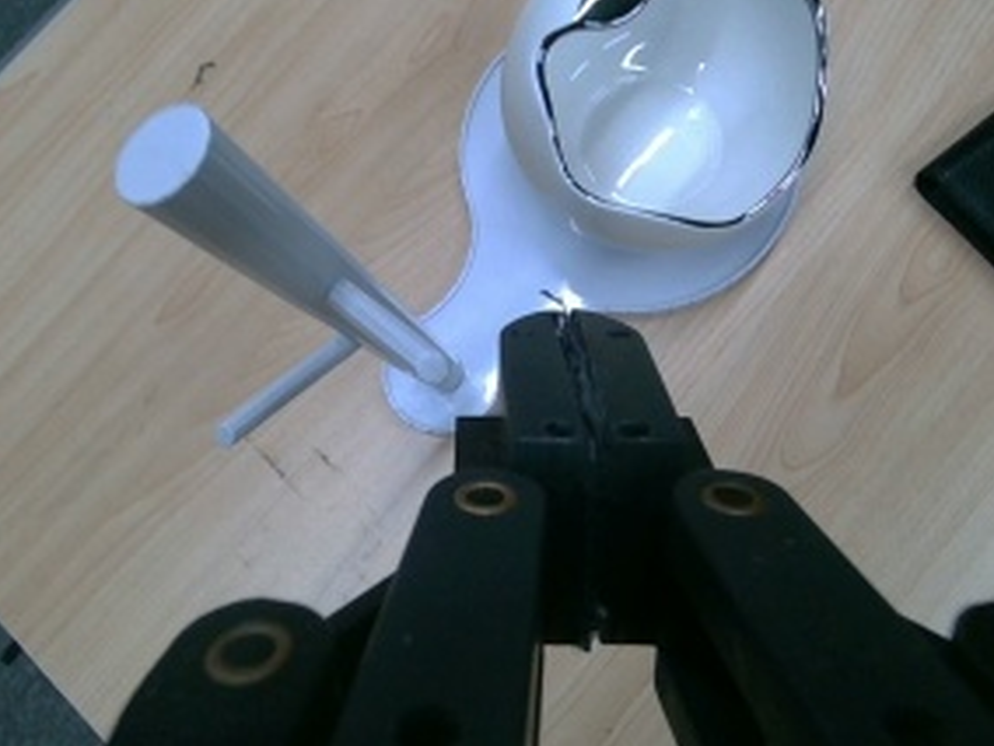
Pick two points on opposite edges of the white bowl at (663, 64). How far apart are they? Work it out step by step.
Actual size ≈ 13.4 cm
Opposite edges: (502, 82), (824, 82)
Size in pixels = 824 - 502 = 322 px
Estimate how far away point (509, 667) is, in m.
0.053
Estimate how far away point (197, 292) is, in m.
0.393
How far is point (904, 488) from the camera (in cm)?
34.1
